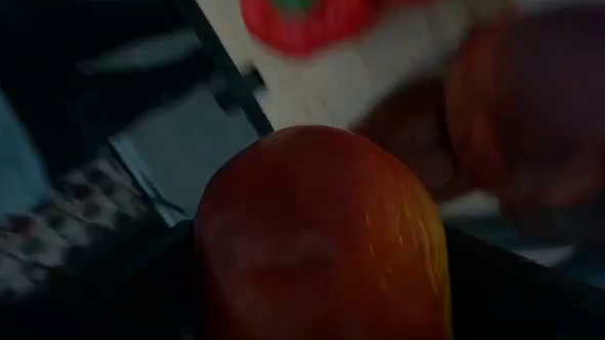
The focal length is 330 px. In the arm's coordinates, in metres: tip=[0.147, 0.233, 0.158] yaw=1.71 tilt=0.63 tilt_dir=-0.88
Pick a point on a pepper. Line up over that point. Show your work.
Pepper: at (300, 20)
Where the gripper would land: (313, 233)
Gap right in the picture ≈ -0.057 m
Gap up in the picture ≈ 0.040 m
Picture right, in the arm's axes = (cos(yaw), sin(yaw)) = (cos(1.71), sin(1.71)) = (-0.139, 0.990)
Picture up, in the arm's axes = (-sin(yaw), cos(yaw)) = (-0.990, -0.139)
Move = gap right · picture right + gap up · picture up = -0.057 · (-0.139, 0.990) + 0.040 · (-0.990, -0.139) = (-0.032, -0.062) m
Target = tip + move = (0.147, 0.233) + (-0.032, -0.062) = (0.115, 0.171) m
Distance to move = √((-0.032)² + (-0.062)²) = 0.070 m
Lined up to begin with (within 0.02 m)? 0.070 ≥ 0.02, so no
